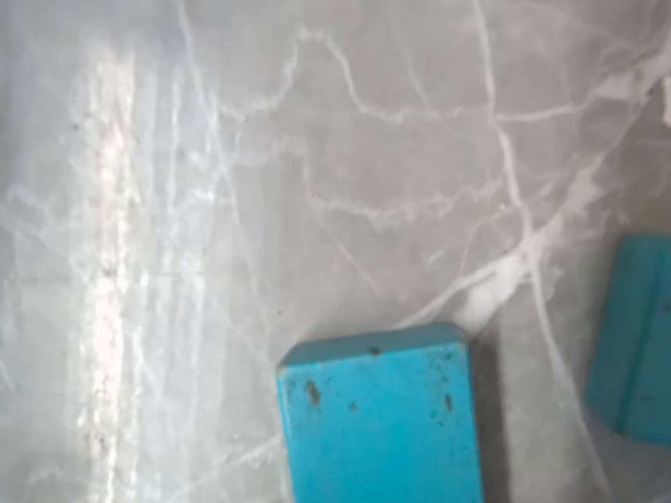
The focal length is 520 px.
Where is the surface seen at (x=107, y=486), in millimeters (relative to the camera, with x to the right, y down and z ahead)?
(-41, 40, 96)

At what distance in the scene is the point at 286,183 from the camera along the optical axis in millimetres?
91

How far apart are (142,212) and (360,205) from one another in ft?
0.123

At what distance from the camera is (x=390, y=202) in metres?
0.090

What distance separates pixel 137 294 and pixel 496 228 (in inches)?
2.50

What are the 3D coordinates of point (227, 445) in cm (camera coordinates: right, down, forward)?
(-1.9, 3.3, 9.4)

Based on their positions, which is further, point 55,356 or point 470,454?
point 55,356

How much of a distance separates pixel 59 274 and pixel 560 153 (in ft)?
0.290

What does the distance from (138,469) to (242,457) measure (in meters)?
0.019

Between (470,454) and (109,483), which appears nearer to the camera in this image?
(470,454)

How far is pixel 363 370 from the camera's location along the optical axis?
7.6 centimetres

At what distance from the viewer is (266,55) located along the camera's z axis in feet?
0.299

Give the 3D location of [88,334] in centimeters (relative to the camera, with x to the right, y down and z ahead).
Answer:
(-4.3, 1.4, 9.5)

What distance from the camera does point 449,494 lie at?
0.248 ft

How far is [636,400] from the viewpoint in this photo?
7.3 centimetres

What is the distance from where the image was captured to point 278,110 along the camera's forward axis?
9.1 cm

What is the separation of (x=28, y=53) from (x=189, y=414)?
0.062 metres

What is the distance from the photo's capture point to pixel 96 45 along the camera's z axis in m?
0.094

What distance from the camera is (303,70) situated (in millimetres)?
91

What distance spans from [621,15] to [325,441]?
81 mm
